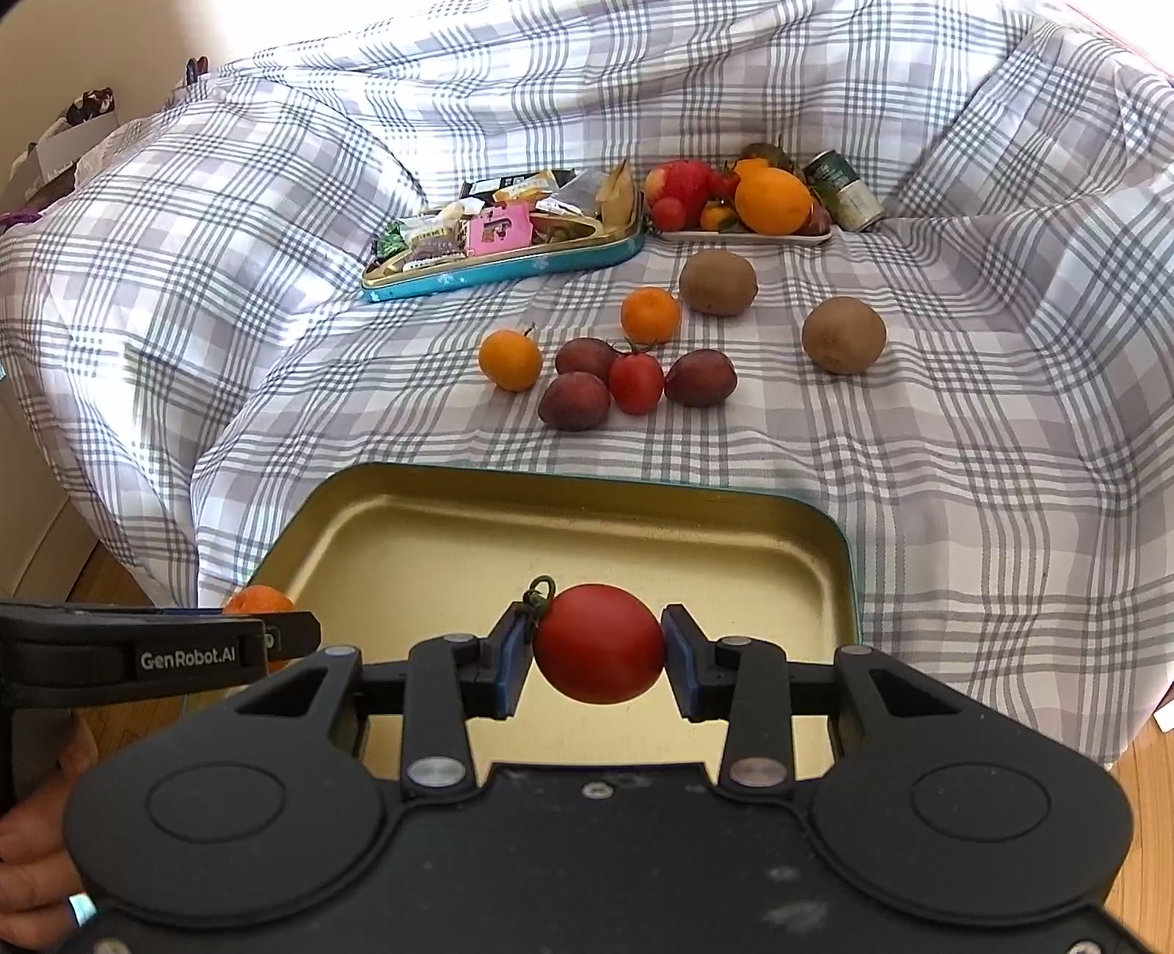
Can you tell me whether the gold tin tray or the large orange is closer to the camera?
The gold tin tray.

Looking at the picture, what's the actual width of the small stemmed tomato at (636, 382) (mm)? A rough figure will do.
~34 millimetres.

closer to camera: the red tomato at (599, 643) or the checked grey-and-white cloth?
The red tomato.

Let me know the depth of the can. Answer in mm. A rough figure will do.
~495 millimetres.

